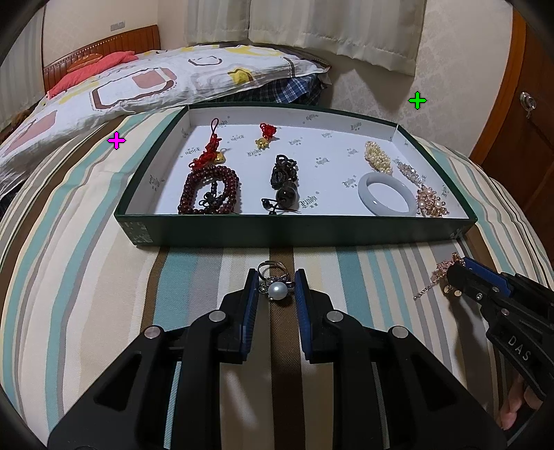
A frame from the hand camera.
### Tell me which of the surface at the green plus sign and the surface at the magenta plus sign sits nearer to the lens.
the surface at the magenta plus sign

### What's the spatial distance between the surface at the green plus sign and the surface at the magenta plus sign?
0.950 m

